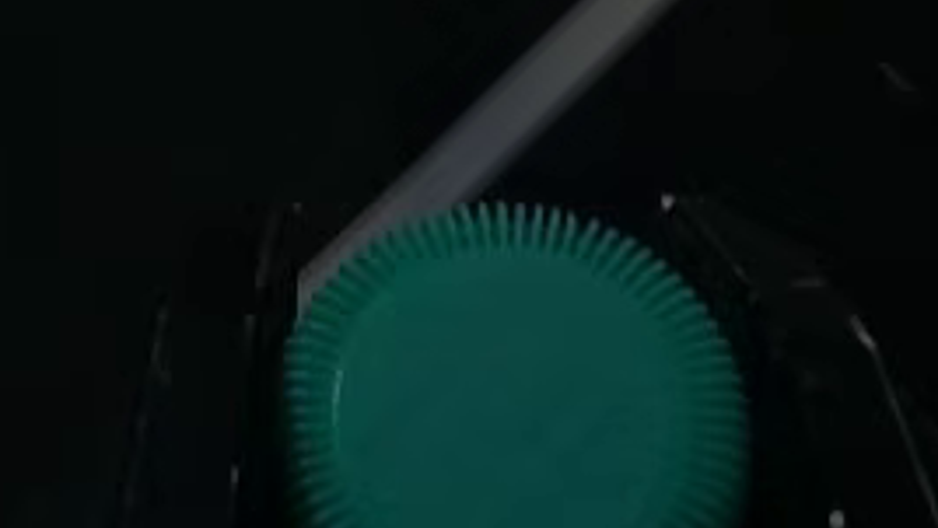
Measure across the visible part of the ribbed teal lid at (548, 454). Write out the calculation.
Physical size ≈ 2.5 cm
Endpoints: (292, 454), (747, 454)
Size in pixels = 747 - 292 = 455 px
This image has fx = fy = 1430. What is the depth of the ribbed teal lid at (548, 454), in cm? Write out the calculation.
Depth = focal length × physical size / size in pixels = 1430 × 2.5 / 455 = 7.9 cm
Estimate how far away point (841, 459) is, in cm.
7.9
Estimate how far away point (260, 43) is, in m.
0.894
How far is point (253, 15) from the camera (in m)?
0.903
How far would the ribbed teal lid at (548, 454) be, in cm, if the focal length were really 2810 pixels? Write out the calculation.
Depth = focal length × physical size / size in pixels = 2810 × 2.5 / 455 = 15.4 cm
